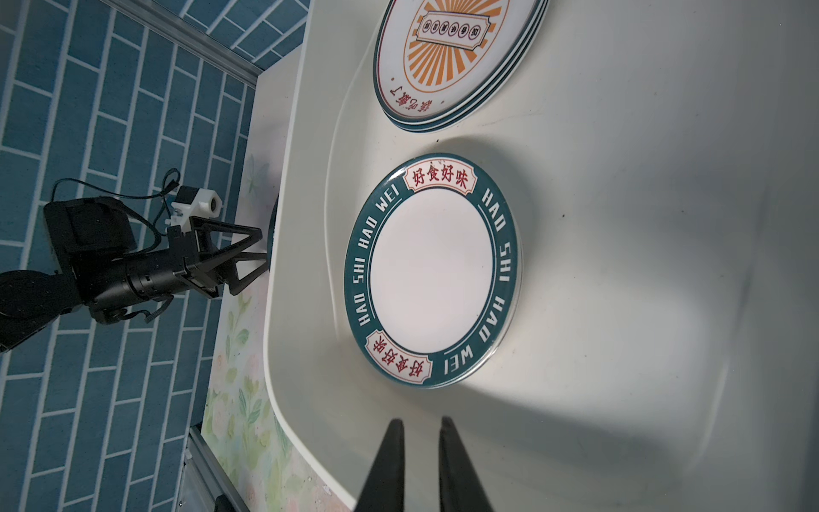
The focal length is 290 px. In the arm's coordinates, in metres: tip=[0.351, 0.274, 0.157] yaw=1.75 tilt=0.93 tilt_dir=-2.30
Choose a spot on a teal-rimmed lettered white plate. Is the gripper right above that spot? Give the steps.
Teal-rimmed lettered white plate: at (433, 251)
Where the gripper would land: (539, 380)
Offset right in the image ≈ -0.073 m
Offset up in the image ≈ 0.094 m
Image right, in the arm's axes = (cos(yaw), sin(yaw)) = (cos(1.75), sin(1.75)) = (-0.178, 0.984)
Image up, in the arm's axes = (-sin(yaw), cos(yaw)) = (-0.984, -0.178)
Move = offset right * image right + offset up * image up = -0.073 * (-0.178, 0.984) + 0.094 * (-0.984, -0.178) = (-0.080, -0.089) m
Goal = tip + move = (0.351, 0.274) + (-0.080, -0.089) = (0.271, 0.185) m
Length of the move = sqrt((-0.080)^2 + (-0.089)^2) = 0.120 m
Lined up (within 0.02 m)? 0.120 >= 0.02, so no
